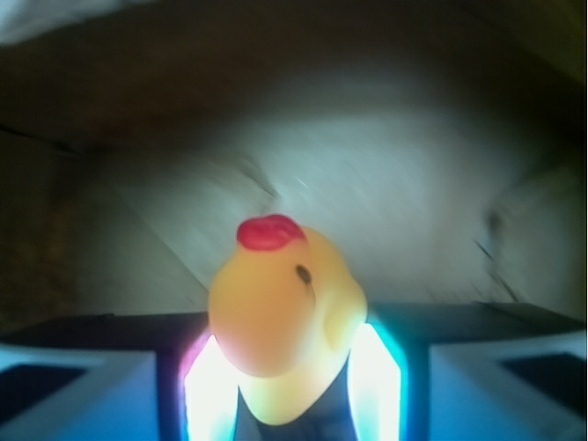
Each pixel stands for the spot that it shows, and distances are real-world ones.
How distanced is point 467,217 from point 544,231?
0.03 metres

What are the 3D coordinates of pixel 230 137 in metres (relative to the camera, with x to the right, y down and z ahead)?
(-0.023, -0.040, 0.138)

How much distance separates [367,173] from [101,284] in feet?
0.45

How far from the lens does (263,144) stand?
0.14 m

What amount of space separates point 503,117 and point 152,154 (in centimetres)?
15.7

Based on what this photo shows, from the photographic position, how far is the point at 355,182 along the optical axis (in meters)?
0.13

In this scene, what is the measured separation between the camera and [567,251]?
11.8 cm

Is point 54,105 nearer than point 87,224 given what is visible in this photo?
Yes

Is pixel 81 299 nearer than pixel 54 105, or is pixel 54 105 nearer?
pixel 54 105

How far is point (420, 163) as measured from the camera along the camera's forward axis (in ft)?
0.42

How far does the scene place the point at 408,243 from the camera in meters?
0.13

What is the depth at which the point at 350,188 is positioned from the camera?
13.2cm

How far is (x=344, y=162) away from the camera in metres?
0.13

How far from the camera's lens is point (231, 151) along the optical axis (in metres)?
0.14

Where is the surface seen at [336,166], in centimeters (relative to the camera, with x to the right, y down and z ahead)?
(2.5, -2.5, 13.3)

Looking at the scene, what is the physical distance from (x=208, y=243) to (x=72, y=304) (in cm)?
7.6

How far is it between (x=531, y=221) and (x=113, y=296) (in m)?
0.19

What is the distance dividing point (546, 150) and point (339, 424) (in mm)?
146

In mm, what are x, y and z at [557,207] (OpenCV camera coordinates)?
(119, -8, 120)

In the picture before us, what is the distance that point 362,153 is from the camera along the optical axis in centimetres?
13.1
